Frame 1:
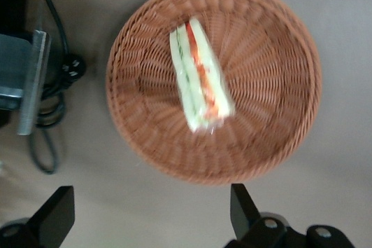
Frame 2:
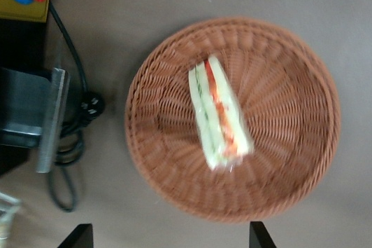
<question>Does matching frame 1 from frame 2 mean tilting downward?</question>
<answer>yes</answer>
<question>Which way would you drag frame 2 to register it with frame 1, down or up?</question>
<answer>up</answer>
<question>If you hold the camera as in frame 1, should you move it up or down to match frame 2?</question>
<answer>up</answer>
